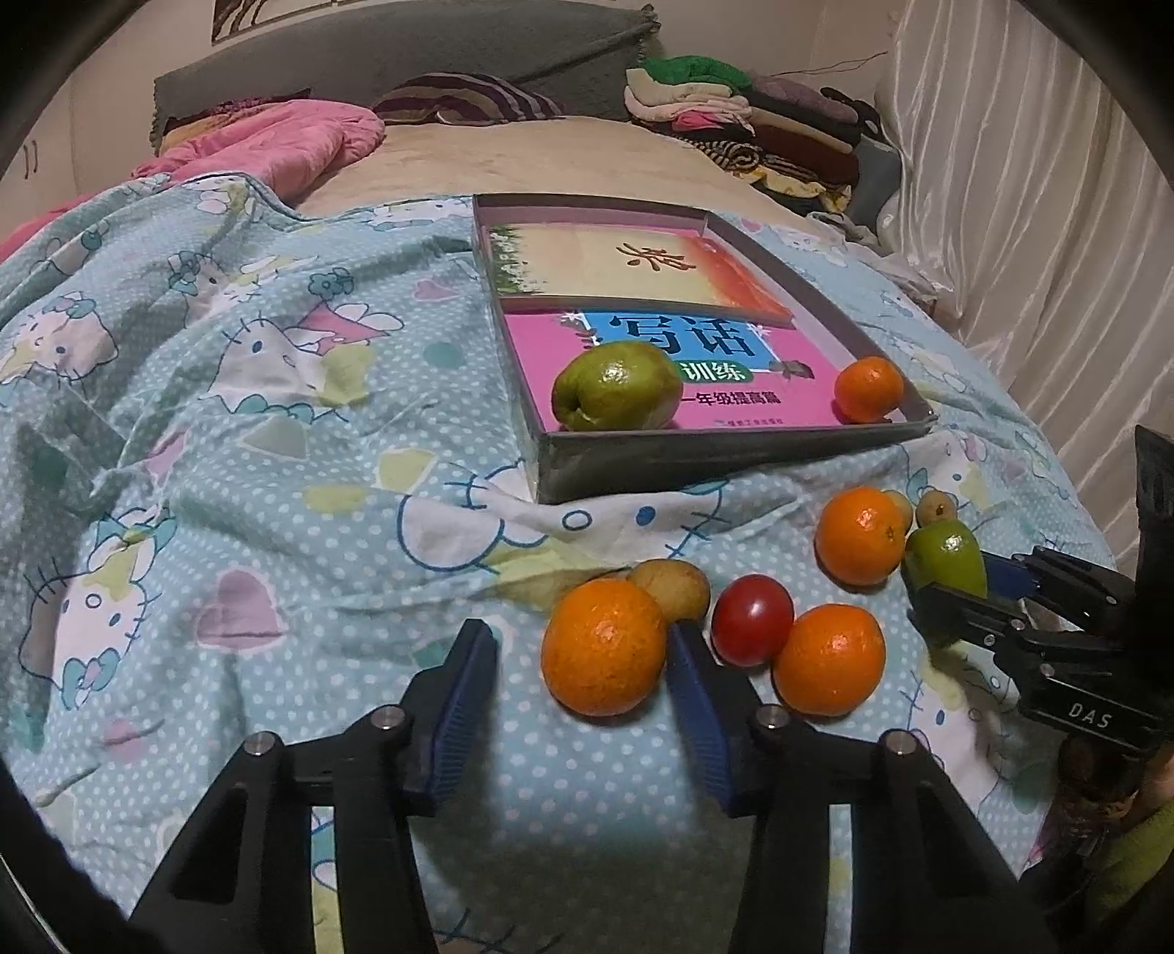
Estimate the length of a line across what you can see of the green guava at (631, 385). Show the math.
Actual size ≈ 4.8 cm
Opposite edges: (552, 385), (682, 385)
Size in pixels = 682 - 552 = 130 px
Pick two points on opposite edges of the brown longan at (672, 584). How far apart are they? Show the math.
Actual size ≈ 2.5 cm
Opposite edges: (648, 560), (704, 616)
Size in pixels = √((704 - 648)² + (616 - 560)²) = 79 px
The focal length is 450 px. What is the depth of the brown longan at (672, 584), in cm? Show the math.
Distance from the camera = focal length · actual size / size in pixels = 450 · 2.5 / 79 = 14.2 cm
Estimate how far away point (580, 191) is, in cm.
43.8
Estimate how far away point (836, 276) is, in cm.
39.0
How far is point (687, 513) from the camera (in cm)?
15.7
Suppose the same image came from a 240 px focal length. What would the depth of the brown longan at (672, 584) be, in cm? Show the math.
Distance from the camera = focal length · actual size / size in pixels = 240 · 2.5 / 79 = 7.6 cm
